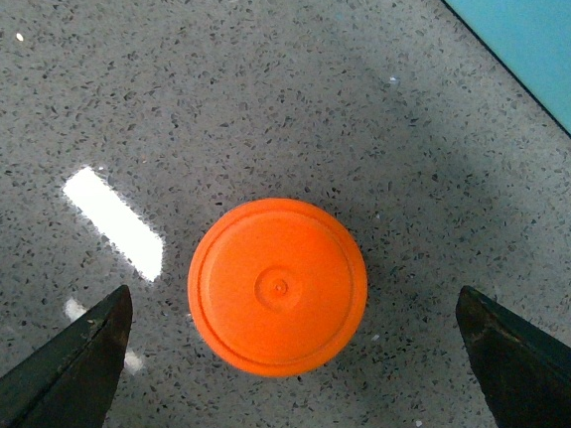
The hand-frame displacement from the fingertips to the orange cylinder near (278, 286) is 0.2 centimetres to the left, 0.4 centimetres up and 0.0 centimetres back.
